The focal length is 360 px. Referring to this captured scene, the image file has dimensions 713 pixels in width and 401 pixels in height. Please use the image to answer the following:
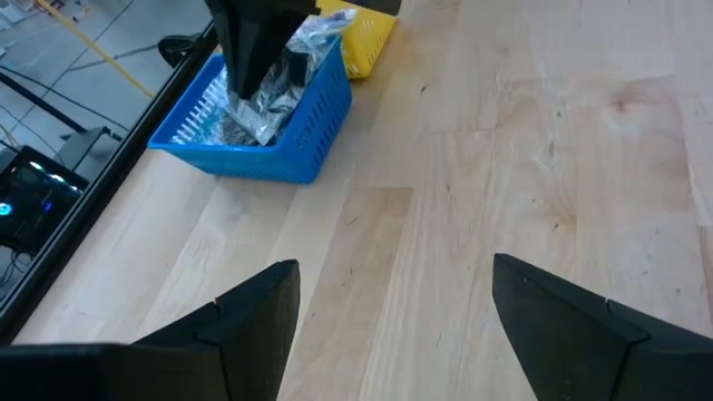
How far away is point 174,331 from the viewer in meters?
0.063

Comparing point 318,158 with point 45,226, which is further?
point 45,226

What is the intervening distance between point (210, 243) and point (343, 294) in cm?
13.7

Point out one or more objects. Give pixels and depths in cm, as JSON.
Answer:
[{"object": "wooden counter", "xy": [557, 146], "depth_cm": 21.4}]

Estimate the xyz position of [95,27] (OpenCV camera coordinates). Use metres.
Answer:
(-2.899, -1.945, 3.912)

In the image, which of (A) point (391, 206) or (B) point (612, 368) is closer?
(B) point (612, 368)

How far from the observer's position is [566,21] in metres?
0.264

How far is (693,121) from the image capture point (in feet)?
0.622

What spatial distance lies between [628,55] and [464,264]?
0.569ft

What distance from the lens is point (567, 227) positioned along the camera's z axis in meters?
0.188

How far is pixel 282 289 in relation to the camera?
0.088m

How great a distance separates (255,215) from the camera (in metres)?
0.291

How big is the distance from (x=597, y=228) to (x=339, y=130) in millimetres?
198

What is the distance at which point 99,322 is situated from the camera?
0.988 feet

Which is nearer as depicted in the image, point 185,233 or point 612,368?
point 612,368

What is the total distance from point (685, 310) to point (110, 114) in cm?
355.1

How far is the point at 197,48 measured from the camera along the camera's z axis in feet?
1.618

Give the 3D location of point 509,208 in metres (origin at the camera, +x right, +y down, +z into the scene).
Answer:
(0.086, 0.002, 0.206)
